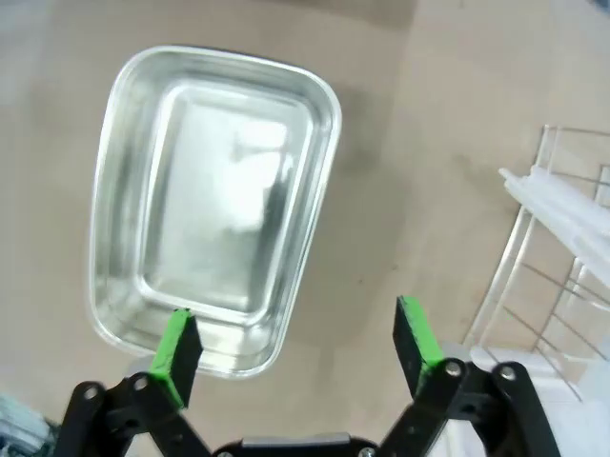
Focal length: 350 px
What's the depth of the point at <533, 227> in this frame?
24.1 cm

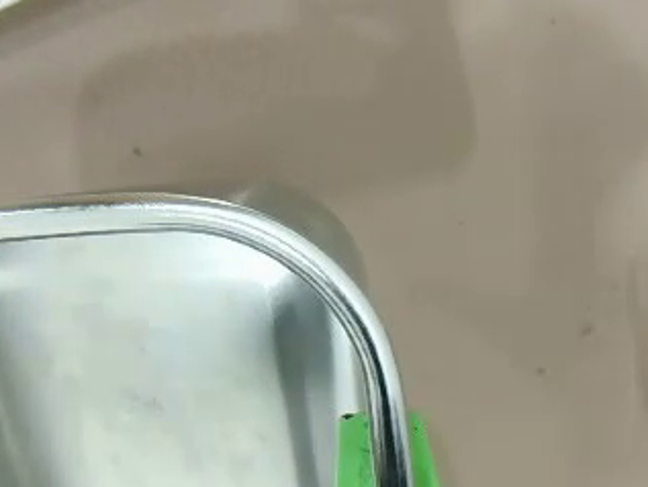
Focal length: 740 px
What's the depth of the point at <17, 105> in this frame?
29.8 cm

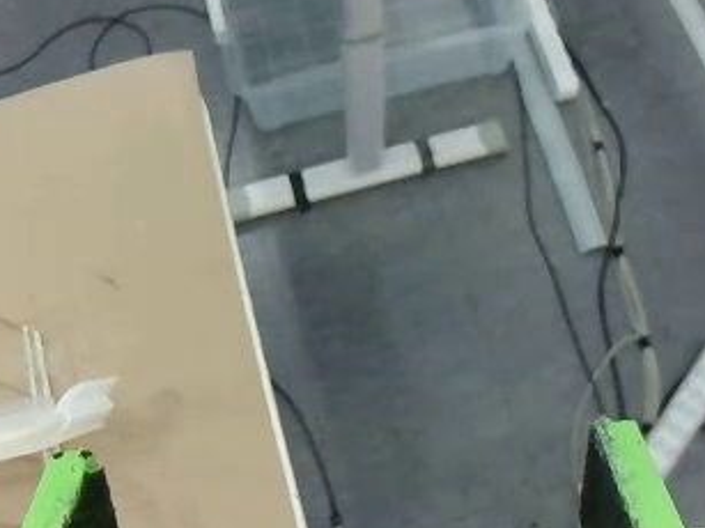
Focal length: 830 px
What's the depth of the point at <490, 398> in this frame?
131.1 cm

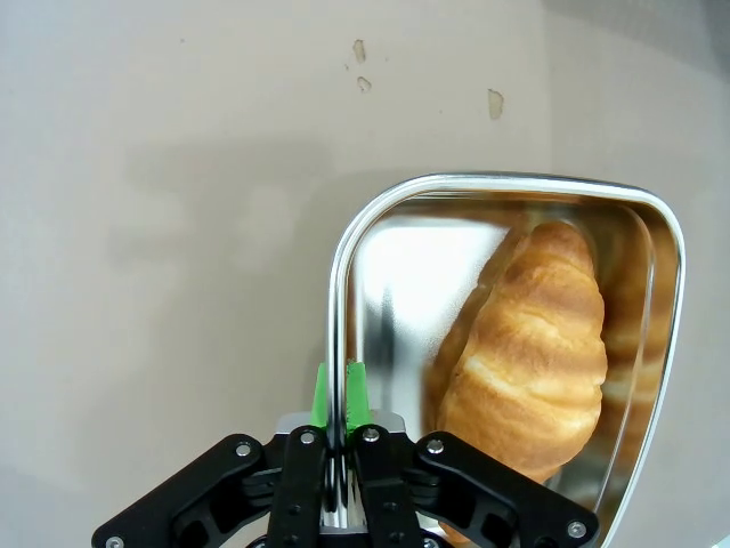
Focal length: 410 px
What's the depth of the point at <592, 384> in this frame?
13.8 cm

